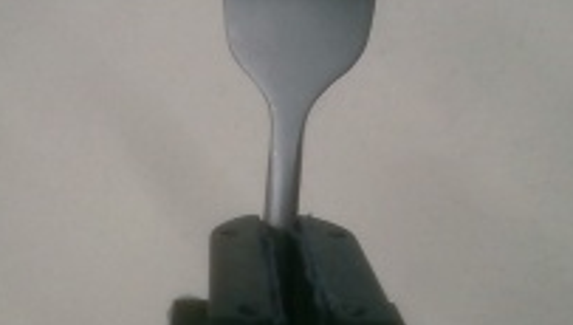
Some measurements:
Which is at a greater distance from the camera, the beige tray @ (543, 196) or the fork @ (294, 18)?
The beige tray
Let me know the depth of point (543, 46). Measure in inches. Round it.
About 8 inches
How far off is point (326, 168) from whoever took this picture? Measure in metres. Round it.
About 0.20 metres
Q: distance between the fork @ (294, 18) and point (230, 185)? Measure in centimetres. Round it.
About 11 centimetres
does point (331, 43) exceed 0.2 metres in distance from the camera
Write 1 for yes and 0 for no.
0
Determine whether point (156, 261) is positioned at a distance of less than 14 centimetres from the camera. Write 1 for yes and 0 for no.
0
